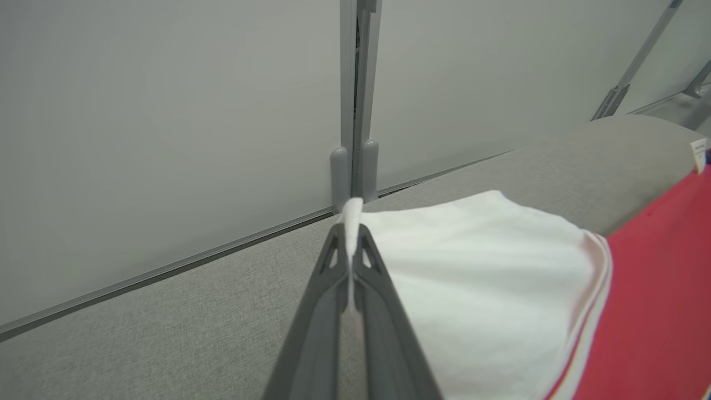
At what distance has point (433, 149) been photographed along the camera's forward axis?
0.663 m

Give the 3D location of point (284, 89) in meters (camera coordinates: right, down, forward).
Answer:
(-0.109, -0.189, 0.413)

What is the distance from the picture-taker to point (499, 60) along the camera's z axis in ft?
1.838

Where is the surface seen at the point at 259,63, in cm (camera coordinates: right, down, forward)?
(-13.4, -20.8, 37.4)

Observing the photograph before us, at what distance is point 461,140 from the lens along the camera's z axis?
0.680 m

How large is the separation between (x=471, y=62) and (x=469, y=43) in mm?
40

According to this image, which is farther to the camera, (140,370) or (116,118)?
(116,118)

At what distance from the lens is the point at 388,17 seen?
0.408 meters

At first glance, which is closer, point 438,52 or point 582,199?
point 582,199

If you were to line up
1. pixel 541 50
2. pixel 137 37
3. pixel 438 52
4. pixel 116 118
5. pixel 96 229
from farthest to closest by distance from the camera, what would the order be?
pixel 541 50, pixel 438 52, pixel 96 229, pixel 116 118, pixel 137 37

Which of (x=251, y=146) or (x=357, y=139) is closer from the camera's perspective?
(x=251, y=146)

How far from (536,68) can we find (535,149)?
0.381 meters

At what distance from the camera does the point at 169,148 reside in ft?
1.266

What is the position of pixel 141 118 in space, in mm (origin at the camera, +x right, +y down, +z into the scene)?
(-279, -124, 344)

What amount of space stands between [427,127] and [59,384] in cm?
64.4

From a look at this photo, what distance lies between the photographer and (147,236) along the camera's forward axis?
0.462 metres

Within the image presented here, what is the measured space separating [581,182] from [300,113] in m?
0.409

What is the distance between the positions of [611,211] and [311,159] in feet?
1.464

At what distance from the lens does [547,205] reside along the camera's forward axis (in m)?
0.282

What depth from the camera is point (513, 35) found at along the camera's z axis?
53.2 centimetres

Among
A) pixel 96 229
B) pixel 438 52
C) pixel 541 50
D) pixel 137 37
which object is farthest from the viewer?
pixel 541 50

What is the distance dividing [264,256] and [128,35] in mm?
298

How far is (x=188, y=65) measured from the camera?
1.092ft
